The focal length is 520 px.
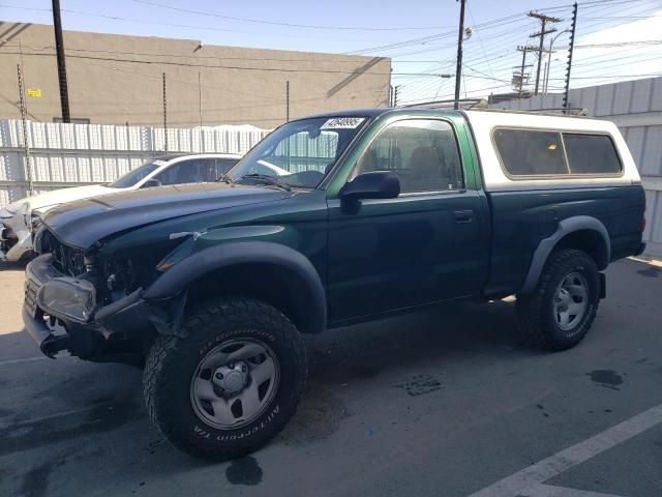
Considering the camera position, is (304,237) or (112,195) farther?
(112,195)

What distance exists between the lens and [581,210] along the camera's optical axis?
4555mm

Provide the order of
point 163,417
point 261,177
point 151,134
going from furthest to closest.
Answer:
point 151,134
point 261,177
point 163,417

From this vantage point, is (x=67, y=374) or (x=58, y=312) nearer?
(x=58, y=312)

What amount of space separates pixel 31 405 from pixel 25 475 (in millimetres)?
895

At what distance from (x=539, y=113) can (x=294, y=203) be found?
9.13 ft

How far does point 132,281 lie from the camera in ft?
8.98

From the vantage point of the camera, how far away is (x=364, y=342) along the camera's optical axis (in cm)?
489

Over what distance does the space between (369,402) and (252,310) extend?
4.18ft

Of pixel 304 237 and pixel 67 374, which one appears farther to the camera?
pixel 67 374

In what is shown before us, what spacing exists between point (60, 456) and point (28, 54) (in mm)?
29488

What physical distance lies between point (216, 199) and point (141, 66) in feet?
94.7

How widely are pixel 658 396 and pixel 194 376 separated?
10.9 feet

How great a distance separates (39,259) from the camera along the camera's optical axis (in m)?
3.47

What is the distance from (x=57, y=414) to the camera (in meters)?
3.50

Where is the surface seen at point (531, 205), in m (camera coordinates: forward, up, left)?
(4.18, 0.35, -1.62)

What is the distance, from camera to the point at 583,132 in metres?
4.84

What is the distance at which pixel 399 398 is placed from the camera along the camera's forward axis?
375 centimetres

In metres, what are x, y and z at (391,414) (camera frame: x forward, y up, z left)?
(3.51, -1.13, -0.41)

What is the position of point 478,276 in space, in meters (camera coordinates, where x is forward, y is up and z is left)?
(3.99, -0.22, -1.14)

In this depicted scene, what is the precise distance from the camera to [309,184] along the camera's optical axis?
3.41 meters

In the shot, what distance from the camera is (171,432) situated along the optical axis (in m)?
2.76

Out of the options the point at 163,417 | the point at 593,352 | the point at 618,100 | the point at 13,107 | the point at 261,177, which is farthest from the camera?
the point at 13,107
